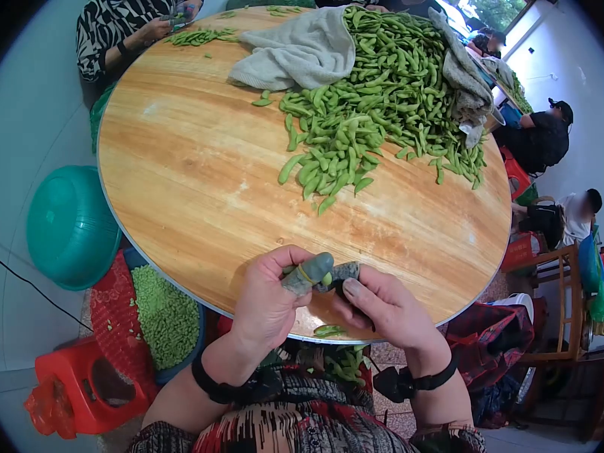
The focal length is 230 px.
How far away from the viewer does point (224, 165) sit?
321 millimetres

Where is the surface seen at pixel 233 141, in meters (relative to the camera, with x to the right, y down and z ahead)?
(-0.108, -0.135, 0.340)

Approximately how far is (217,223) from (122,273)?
0.557 metres

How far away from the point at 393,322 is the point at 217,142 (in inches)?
13.49

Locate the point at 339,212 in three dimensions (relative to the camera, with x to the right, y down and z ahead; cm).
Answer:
(5.4, -2.0, 33.1)

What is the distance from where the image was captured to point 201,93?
363 mm

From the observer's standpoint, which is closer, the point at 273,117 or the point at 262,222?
the point at 262,222

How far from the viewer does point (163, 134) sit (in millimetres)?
317

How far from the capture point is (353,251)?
1.036 feet

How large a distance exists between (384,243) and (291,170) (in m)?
0.176

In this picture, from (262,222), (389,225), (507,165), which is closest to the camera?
(262,222)

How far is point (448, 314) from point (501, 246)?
26.3 centimetres

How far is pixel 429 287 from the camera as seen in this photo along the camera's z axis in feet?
1.062

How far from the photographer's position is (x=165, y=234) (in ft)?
0.894

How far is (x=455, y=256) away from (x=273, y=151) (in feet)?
1.207

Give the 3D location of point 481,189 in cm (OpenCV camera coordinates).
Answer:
(44.0, -10.2, 44.0)

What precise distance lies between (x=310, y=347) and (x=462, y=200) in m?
0.480

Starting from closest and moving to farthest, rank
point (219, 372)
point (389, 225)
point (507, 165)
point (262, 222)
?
point (219, 372) → point (262, 222) → point (389, 225) → point (507, 165)

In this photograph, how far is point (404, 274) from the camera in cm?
32.1

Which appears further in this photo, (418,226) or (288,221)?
(418,226)

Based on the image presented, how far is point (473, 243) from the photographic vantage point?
376 mm

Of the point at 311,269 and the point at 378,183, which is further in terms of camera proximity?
the point at 378,183

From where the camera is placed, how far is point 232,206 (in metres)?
0.305
